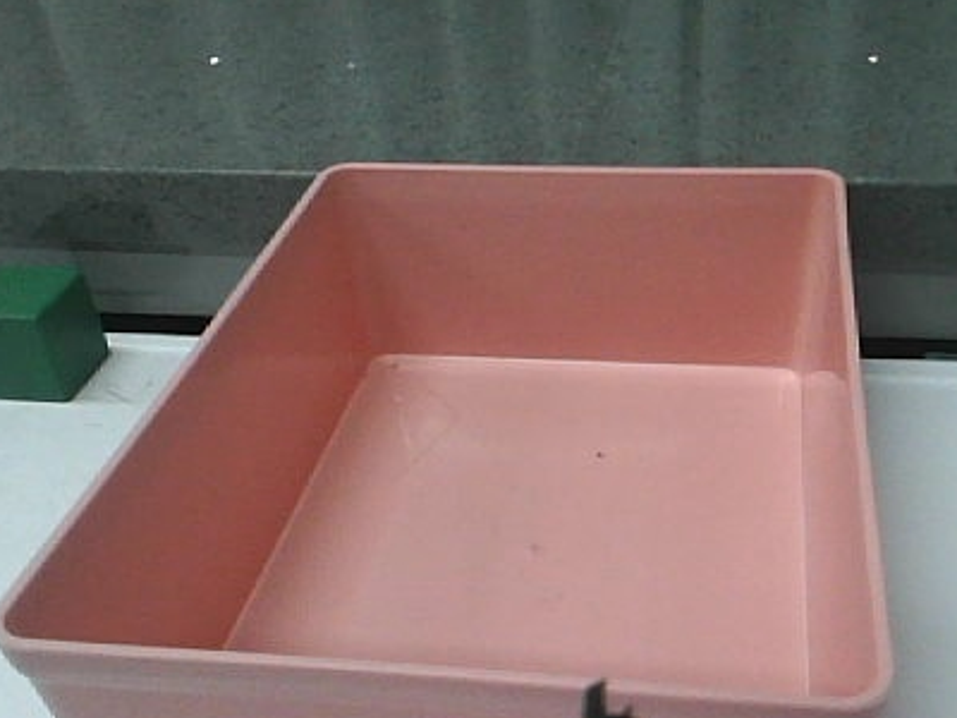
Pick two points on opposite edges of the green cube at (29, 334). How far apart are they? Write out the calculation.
Physical size ≈ 7.6 cm
Opposite edges: (2, 266), (57, 401)
Apparent size = √((57 - 2)² + (401 - 266)²) = 146 px
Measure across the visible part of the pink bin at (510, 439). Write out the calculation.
Physical size ≈ 23.7 cm
Opposite edges: (59, 529), (877, 539)
Apparent size = √((877 - 59)² + (539 - 529)²) = 818 px
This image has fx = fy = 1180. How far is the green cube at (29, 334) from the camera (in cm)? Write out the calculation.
Depth = focal length · physical size / apparent size = 1180 · 7.6 / 146 = 61.4 cm
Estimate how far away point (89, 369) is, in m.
0.609
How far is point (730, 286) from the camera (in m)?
0.557
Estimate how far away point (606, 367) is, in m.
0.590
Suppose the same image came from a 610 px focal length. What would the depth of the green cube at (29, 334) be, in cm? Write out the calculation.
Depth = focal length · physical size / apparent size = 610 · 7.6 / 146 = 31.8 cm
